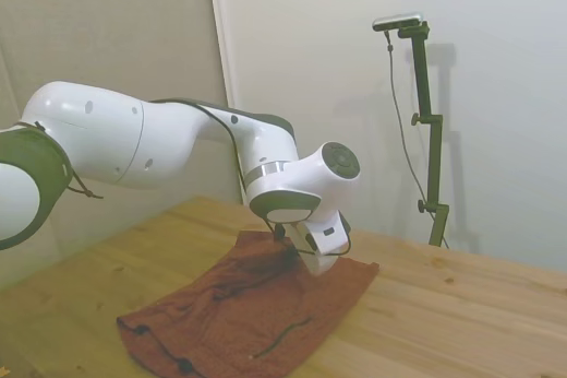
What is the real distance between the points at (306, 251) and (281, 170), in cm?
22.0
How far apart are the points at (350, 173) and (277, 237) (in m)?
0.32
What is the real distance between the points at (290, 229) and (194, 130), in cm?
36.0
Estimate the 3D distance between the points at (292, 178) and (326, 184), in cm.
5.1
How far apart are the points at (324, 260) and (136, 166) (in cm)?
40.5
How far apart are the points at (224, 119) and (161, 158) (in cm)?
16.9
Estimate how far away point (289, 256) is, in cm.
87.4
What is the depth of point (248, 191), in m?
0.66
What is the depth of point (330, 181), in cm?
63.7
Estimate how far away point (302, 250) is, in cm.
80.4
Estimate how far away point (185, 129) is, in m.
0.53
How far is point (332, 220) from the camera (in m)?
0.75
